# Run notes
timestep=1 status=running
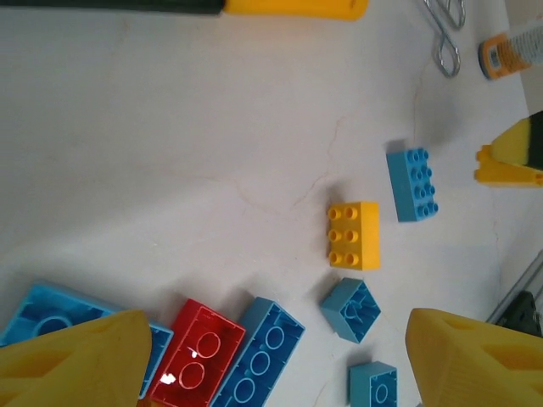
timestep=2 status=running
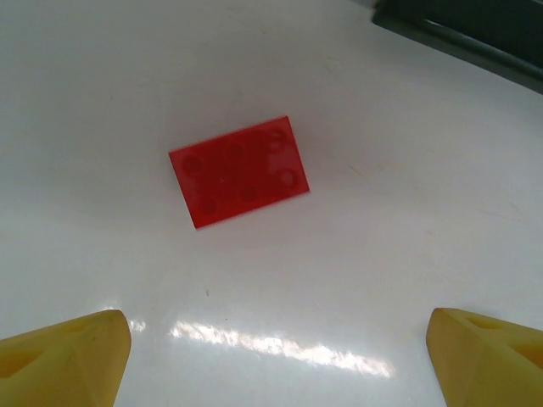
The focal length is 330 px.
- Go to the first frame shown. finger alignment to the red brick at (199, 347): 1.5 inches left, then 2.7 inches down
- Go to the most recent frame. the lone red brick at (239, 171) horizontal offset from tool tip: 0.6 inches left
